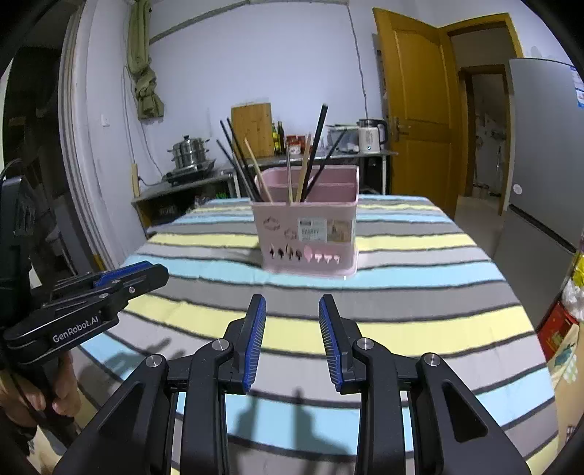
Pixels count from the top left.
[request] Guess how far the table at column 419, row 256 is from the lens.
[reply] 13in
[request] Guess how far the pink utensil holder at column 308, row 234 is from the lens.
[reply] 12in
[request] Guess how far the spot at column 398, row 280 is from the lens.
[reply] 11in
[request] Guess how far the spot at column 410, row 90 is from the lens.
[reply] 47in
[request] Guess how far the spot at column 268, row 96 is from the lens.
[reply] 58in
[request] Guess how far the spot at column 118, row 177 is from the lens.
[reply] 42in
